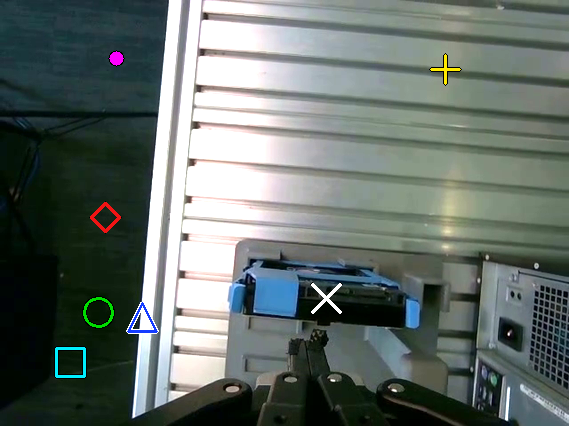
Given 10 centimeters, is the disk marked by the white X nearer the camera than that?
No
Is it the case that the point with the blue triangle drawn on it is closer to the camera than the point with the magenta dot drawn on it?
Yes
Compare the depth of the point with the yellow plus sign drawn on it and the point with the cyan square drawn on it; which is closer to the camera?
The point with the yellow plus sign drawn on it
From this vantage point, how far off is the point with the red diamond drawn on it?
120.4 centimeters
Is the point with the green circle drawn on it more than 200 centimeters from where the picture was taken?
No
